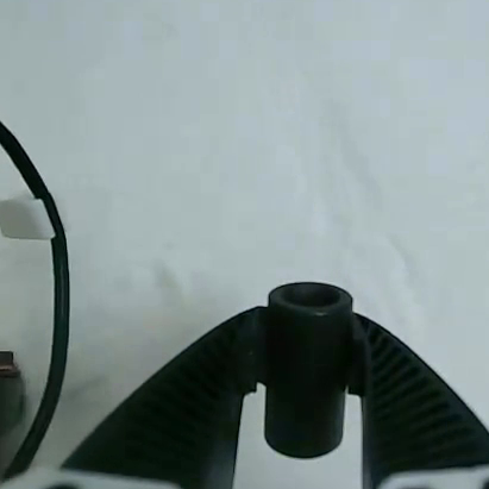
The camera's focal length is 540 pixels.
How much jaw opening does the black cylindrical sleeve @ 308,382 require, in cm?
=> 1.9 cm wide.
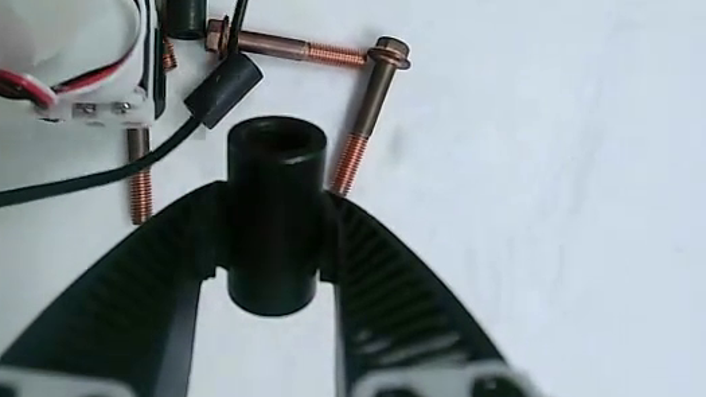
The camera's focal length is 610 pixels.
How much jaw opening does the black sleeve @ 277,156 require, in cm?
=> 2.1 cm wide.
